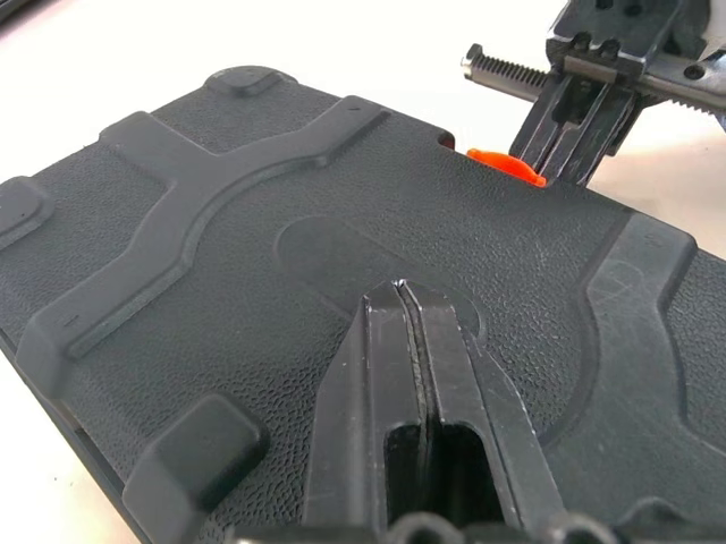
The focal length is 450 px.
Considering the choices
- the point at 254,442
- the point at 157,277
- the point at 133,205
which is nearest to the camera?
the point at 254,442

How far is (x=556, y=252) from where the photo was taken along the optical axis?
0.453 ft

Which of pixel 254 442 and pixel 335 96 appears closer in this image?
pixel 254 442

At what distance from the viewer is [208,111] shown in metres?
0.167

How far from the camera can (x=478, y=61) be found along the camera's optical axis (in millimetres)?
175

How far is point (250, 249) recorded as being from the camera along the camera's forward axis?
5.45 inches

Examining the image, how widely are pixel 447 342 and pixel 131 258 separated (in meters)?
0.110

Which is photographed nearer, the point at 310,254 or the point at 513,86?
the point at 310,254

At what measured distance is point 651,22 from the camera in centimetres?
14.3

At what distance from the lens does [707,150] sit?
0.210 m

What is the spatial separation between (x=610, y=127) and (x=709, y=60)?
0.121ft

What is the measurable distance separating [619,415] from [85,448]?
12.3 cm

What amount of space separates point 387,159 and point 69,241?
0.372ft

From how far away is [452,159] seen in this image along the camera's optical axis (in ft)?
0.550

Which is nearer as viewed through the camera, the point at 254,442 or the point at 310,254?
the point at 254,442

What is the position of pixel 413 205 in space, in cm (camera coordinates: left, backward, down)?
(-1.7, -14.9, -2.3)

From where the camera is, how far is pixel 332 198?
0.499 ft

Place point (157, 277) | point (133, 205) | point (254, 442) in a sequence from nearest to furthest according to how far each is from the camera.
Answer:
1. point (254, 442)
2. point (157, 277)
3. point (133, 205)

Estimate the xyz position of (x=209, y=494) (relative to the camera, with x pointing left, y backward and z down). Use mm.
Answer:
(30, -87, 43)

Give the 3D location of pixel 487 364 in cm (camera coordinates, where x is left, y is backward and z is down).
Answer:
(-2.0, -7.3, 1.5)

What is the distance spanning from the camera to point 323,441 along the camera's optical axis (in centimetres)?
6.2

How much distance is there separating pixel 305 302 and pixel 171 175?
82 millimetres

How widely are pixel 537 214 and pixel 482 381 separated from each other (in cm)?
10.0
